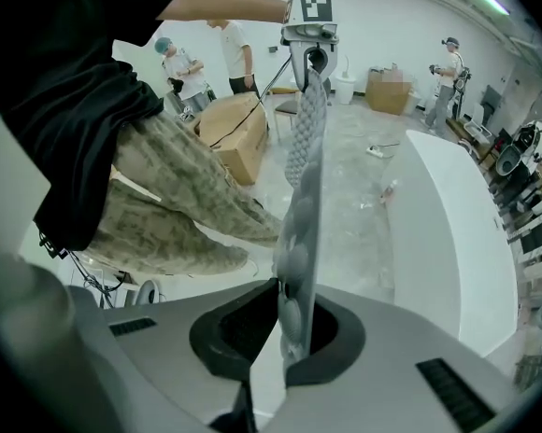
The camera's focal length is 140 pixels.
In three-dimensional space, how far apart are the spot at pixel (390, 170) and the spot at pixel (216, 234) in m? Return JSON.
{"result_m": 1.63}
How far into the scene is the spot at pixel (377, 237), counting from the camera in m? Return JSON.
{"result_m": 0.93}
Determine whether the spot at pixel (380, 128) is positioned farther from the camera than the spot at pixel (233, 121). Return JSON.
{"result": true}
